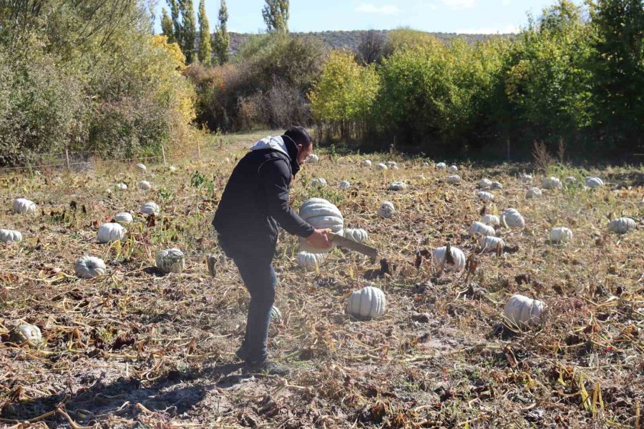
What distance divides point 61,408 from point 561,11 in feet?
69.2

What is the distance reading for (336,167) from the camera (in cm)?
1368

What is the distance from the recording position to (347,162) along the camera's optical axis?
15.1 meters

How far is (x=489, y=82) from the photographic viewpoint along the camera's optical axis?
17.0 m

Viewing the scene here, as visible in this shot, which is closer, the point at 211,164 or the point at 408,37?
the point at 211,164

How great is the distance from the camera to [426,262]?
18.6 ft

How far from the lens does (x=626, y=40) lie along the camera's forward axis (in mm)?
13562

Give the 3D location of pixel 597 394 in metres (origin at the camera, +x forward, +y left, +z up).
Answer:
(3.42, -1.57, -1.03)

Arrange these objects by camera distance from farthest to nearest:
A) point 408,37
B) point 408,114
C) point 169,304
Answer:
point 408,37, point 408,114, point 169,304

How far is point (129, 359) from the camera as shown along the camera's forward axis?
13.3 feet

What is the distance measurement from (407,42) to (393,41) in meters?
2.13

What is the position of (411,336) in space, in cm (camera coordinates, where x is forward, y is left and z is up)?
(438, -66, -89)

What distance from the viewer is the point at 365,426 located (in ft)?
10.6

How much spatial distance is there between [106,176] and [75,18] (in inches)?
218

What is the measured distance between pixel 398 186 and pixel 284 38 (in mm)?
27428

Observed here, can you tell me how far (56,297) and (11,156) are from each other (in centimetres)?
933

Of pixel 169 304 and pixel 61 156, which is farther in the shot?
pixel 61 156

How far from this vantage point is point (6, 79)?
12.7 meters

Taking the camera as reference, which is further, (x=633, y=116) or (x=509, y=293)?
(x=633, y=116)

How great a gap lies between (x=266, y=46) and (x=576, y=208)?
31354 mm

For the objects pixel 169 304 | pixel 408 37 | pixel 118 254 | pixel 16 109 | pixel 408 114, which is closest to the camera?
pixel 169 304

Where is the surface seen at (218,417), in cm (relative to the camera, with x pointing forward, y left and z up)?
(331, 57, -112)

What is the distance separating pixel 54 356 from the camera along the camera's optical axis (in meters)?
4.09
